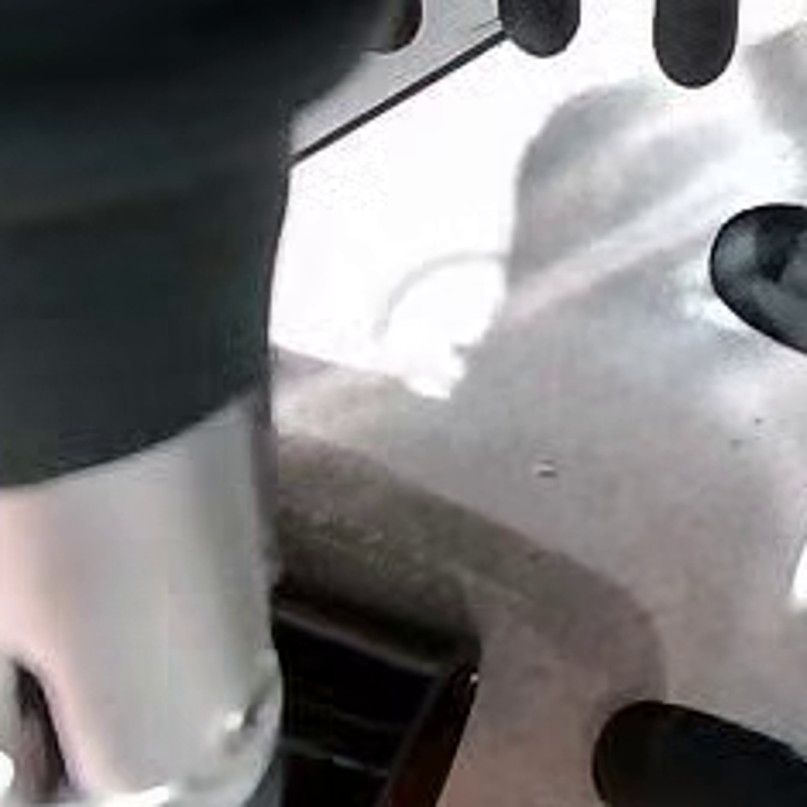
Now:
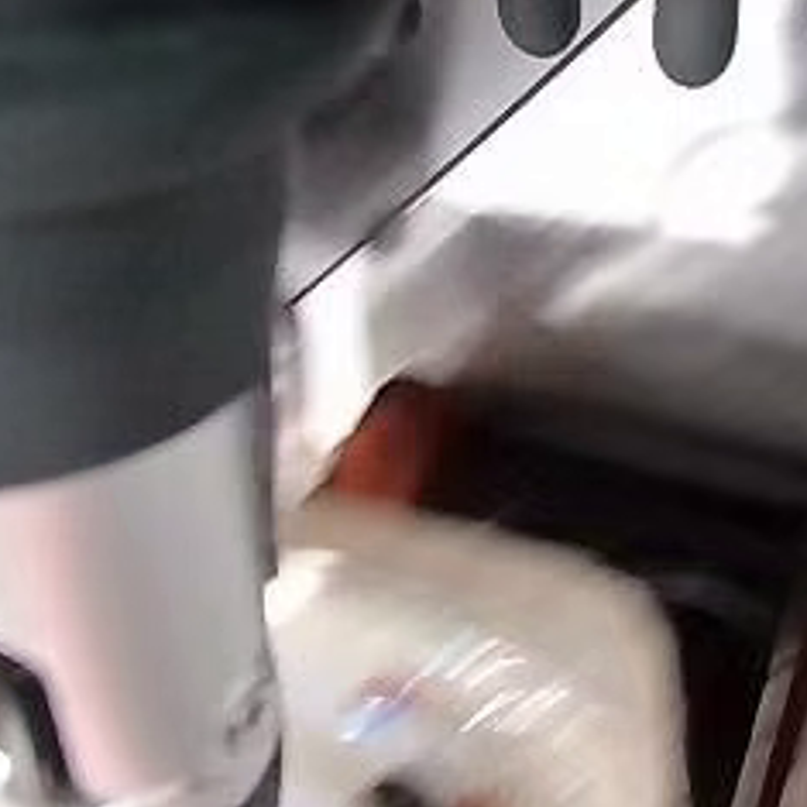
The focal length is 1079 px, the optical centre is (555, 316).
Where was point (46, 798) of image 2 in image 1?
on the gripper
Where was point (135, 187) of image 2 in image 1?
on the gripper
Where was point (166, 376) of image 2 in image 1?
on the gripper
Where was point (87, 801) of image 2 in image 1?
on the gripper
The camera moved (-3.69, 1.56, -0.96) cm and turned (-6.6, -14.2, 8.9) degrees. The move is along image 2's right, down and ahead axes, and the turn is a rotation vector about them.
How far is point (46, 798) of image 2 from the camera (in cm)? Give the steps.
Same point in image 1: it moves with the camera, so can't triangulate
Depth ~ 9.2 cm
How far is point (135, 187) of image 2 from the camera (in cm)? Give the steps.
Same point in image 1: it moves with the camera, so can't triangulate
Depth ~ 6.4 cm
